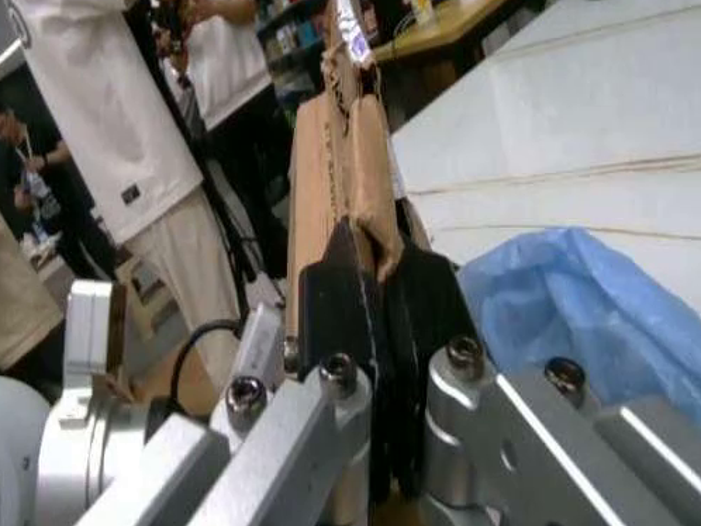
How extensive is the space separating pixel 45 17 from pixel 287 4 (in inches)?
84.24

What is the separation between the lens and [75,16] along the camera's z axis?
107.6cm

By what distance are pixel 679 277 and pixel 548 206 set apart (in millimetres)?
149

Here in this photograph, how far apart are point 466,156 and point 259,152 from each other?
1.743m

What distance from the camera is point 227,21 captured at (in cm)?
200.7

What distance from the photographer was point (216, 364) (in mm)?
1343

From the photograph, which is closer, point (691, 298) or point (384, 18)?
point (691, 298)

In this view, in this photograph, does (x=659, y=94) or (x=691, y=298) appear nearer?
(x=691, y=298)

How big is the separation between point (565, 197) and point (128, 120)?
1.091 meters

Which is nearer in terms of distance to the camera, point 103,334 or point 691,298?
point 103,334

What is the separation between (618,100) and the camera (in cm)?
54.7

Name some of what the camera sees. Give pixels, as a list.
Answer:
- cardboard (344, 172)
- blue bag (587, 311)

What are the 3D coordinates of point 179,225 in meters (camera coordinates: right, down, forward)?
(-0.480, -0.080, 1.251)

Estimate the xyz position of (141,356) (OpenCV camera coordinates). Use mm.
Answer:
(-1400, 469, 2979)

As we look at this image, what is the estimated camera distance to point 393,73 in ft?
5.849

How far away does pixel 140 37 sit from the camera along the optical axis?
1.188 metres

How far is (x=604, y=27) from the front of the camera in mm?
728

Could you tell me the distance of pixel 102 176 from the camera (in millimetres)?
1200
